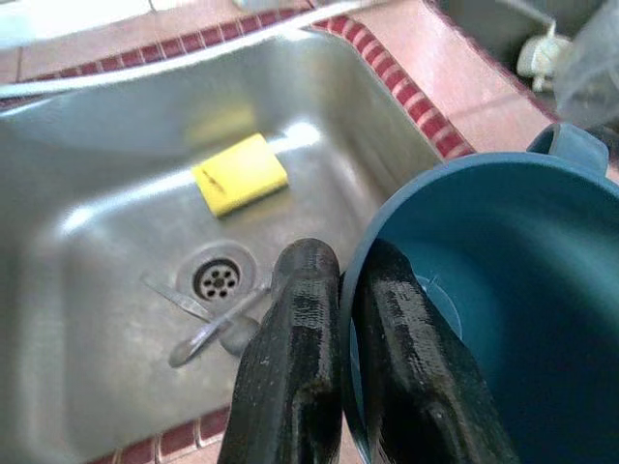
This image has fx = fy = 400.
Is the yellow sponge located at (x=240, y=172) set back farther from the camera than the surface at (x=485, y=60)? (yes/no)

Yes

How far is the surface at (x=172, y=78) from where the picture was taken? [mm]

Around 372 millimetres

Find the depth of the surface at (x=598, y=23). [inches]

Around 17.6 inches

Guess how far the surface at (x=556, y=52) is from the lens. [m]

Around 0.480 metres

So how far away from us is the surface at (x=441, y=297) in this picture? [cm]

Around 12.9 centimetres

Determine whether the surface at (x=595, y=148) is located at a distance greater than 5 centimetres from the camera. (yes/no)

Yes

